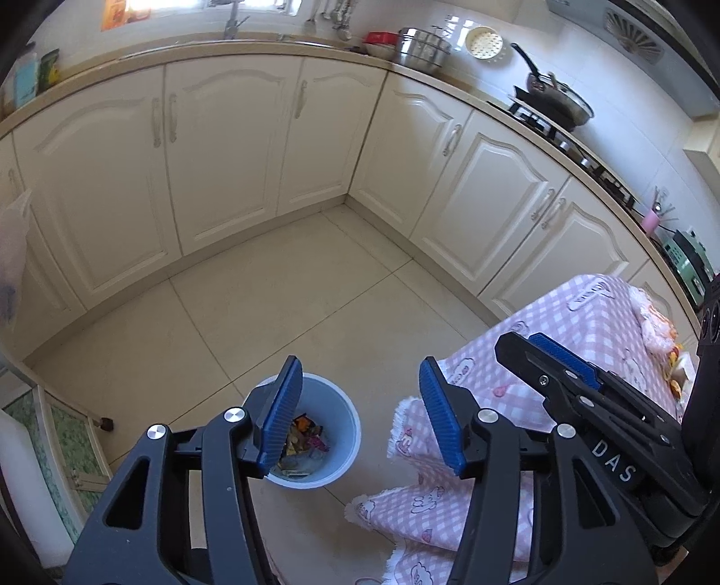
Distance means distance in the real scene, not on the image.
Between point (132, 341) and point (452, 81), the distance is 190 centimeters.
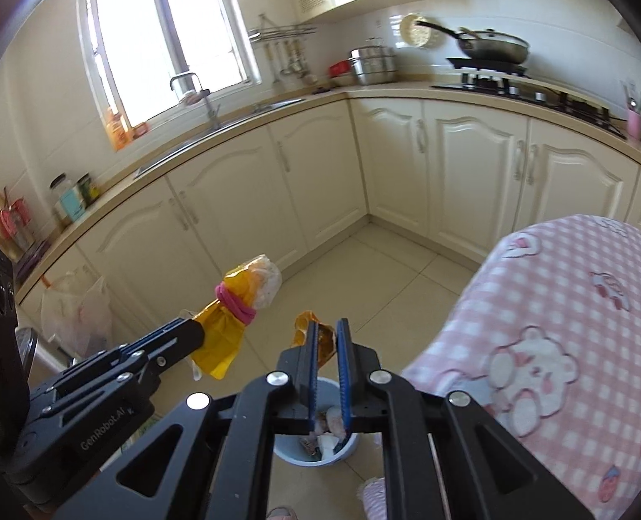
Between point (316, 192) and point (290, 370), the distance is 115 centimeters.
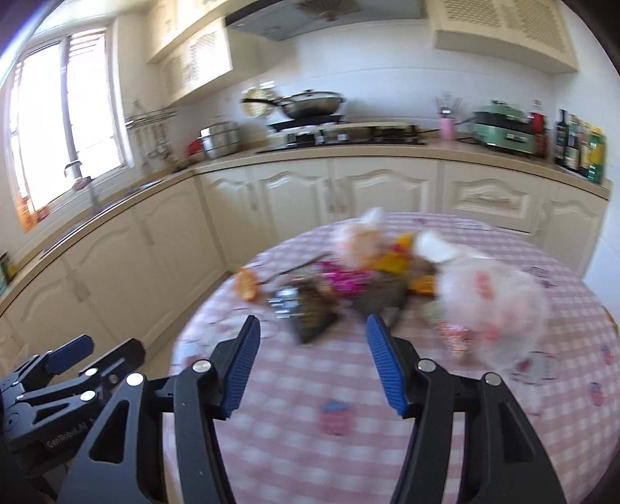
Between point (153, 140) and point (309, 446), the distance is 197 centimeters.
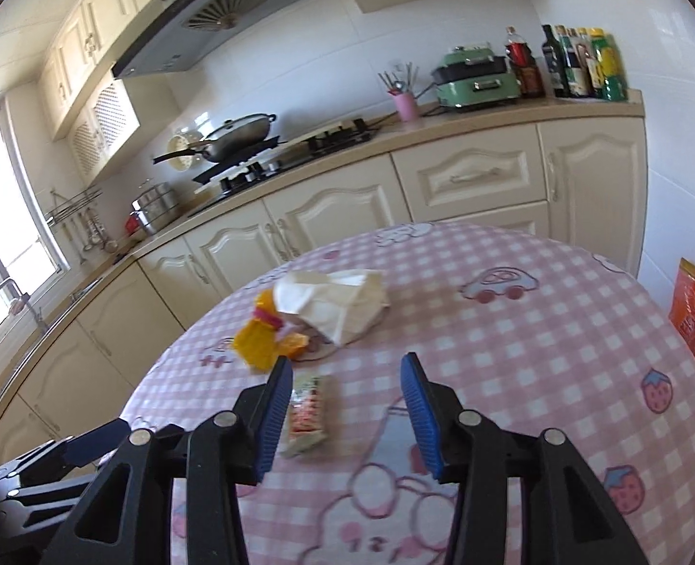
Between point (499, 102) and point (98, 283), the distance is 162 centimeters.
